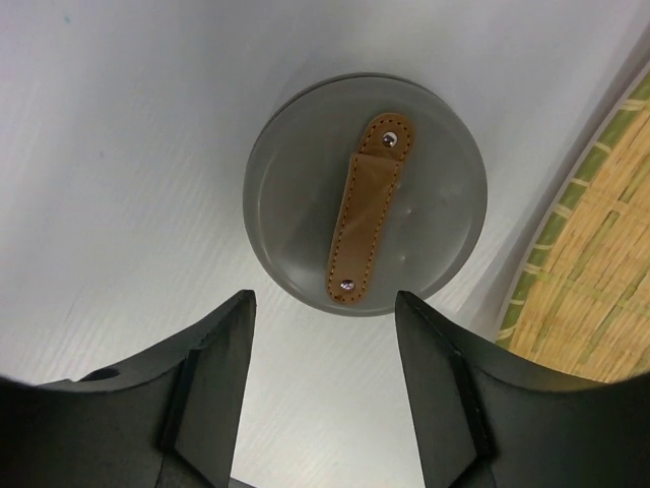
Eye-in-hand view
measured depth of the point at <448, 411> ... 9 centimetres
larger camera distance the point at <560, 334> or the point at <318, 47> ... the point at <560, 334>
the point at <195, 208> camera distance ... 19 centimetres
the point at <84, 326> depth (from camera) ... 21 centimetres
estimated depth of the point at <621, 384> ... 4 centimetres
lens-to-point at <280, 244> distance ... 17 centimetres
